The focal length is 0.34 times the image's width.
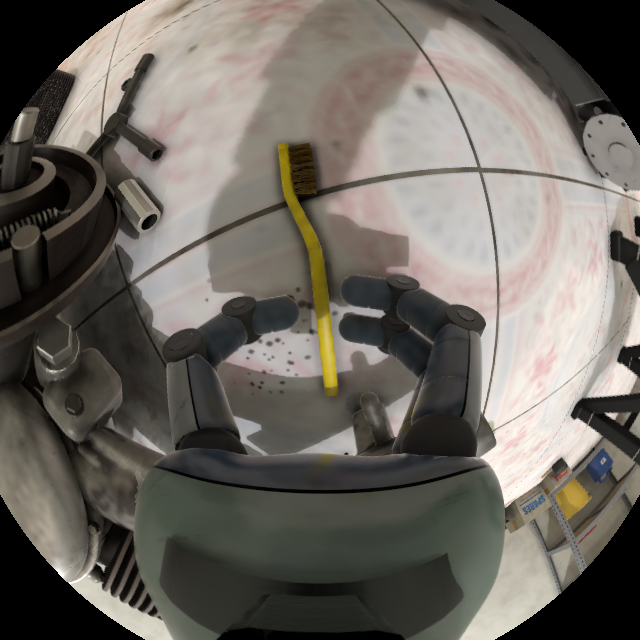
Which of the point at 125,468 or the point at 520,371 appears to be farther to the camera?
the point at 520,371

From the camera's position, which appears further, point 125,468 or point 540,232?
point 540,232

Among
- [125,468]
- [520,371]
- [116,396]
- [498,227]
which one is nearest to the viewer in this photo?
[125,468]

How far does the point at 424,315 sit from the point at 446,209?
0.094 m

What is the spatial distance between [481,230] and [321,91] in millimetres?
149

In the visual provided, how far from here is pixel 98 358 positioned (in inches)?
3.52

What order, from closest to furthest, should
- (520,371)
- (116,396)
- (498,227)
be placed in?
(116,396)
(498,227)
(520,371)

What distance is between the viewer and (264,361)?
0.535 feet

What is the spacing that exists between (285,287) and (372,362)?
85mm

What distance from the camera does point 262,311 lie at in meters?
0.101

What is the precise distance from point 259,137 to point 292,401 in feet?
0.663

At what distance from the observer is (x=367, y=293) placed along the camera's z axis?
96 mm

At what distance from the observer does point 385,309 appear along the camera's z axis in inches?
3.89

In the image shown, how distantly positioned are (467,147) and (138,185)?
246mm

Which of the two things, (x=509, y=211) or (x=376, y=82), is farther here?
(x=509, y=211)

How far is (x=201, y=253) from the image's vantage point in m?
0.133

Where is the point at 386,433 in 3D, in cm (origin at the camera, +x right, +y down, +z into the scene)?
(4.4, 7.5, 12.7)

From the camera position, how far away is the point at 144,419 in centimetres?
20.7

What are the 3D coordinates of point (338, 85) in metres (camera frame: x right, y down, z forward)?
(0.012, -0.158, 0.087)

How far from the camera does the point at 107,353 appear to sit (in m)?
0.170

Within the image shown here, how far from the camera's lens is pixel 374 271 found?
0.137 m

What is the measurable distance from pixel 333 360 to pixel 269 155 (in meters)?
0.144

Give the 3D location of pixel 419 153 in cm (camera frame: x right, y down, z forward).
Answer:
(6.6, -11.0, 10.5)
